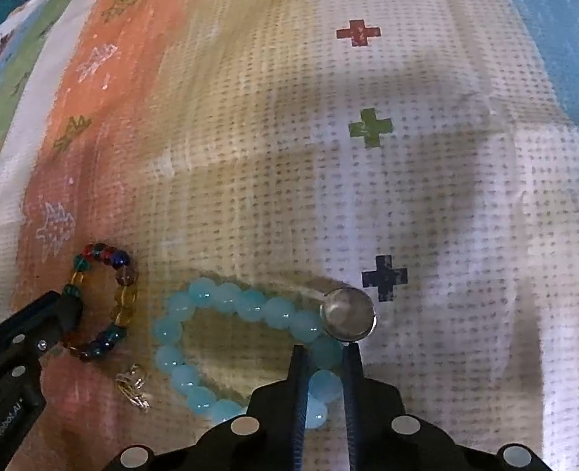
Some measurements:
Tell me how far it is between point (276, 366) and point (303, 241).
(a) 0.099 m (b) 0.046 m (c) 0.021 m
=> b
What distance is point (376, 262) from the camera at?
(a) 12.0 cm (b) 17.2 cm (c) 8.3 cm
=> a
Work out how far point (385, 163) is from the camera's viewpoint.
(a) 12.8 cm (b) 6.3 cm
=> a
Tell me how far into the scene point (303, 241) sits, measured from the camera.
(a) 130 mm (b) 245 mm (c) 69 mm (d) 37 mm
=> a
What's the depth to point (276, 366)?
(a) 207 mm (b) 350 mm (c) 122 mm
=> c
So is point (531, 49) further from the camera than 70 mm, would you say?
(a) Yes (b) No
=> a
